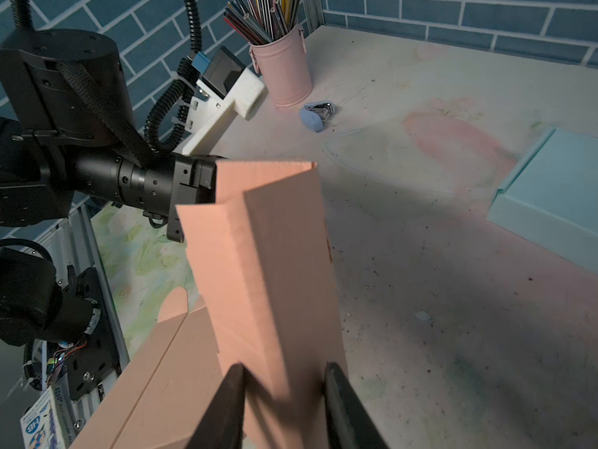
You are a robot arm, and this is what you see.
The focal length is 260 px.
What's the left-right separation from the fingertips to the light blue box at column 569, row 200 in mm? Right by 271 mm.
